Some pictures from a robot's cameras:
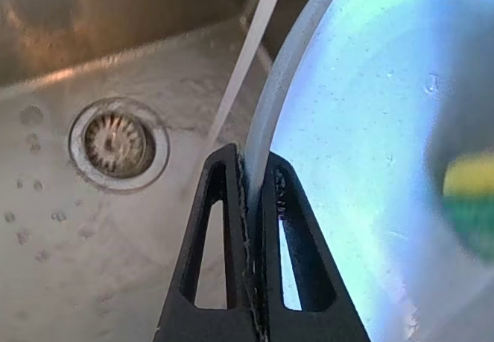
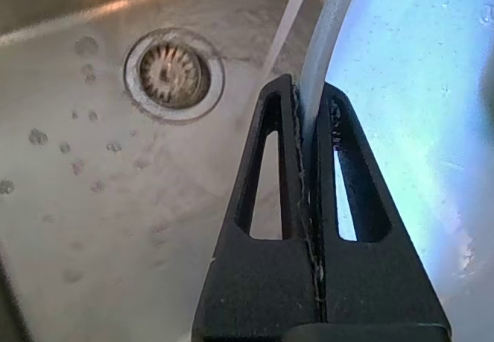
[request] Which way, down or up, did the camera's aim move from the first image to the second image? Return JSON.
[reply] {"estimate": "down"}
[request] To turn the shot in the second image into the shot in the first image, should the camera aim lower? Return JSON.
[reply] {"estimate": "no"}
